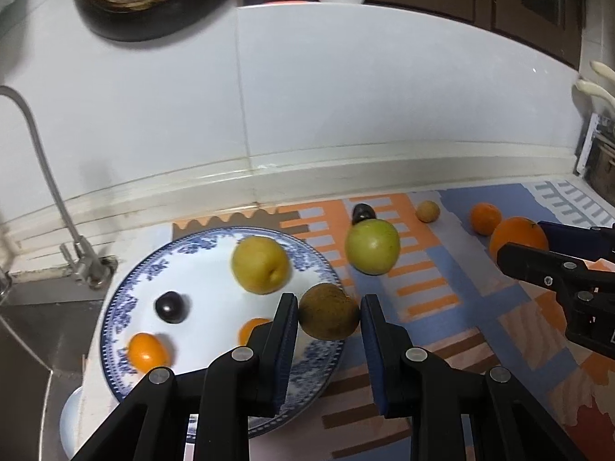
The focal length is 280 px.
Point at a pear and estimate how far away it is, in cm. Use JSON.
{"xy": [259, 263], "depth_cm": 20.9}
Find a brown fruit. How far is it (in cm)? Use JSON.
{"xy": [329, 311], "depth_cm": 11.3}
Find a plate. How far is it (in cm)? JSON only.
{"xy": [126, 286], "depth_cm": 21.7}
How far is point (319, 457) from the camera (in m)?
0.129
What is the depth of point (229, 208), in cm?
34.2
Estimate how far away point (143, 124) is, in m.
0.261
